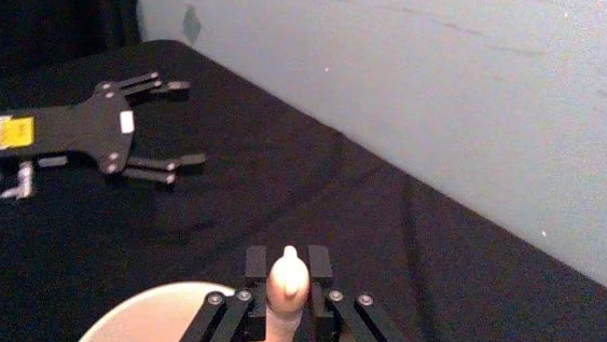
the yellow sticker at (16, 134) width estimate = 2.2 cm
camera-to-small white tag at (126, 115) distance = 33.2 cm
depth at the yellow sticker at (16, 134) = 30.7 cm
